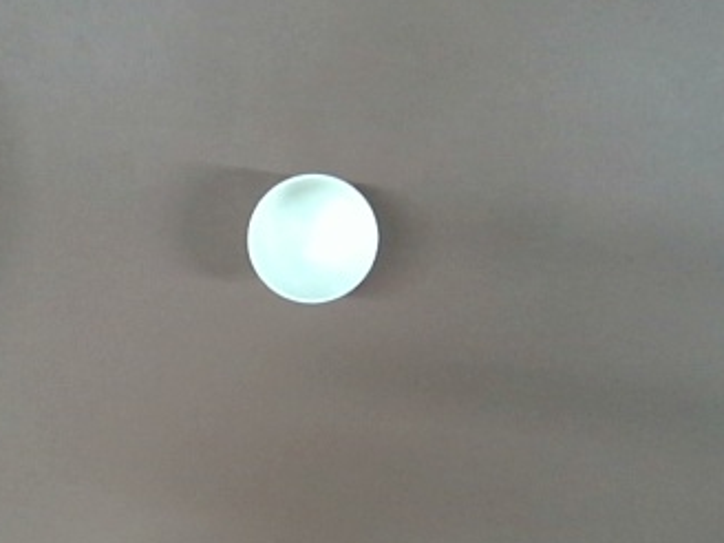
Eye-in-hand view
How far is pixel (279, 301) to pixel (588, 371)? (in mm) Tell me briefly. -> Straight-line distance, pixel (279, 301) to pixel (588, 371): 224 mm.
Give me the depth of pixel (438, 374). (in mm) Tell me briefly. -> The distance between the lens and pixel (438, 374) is 619 mm.
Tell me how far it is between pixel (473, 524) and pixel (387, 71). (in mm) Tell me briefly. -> distance from pixel (473, 524) to pixel (387, 71) is roughly 333 mm
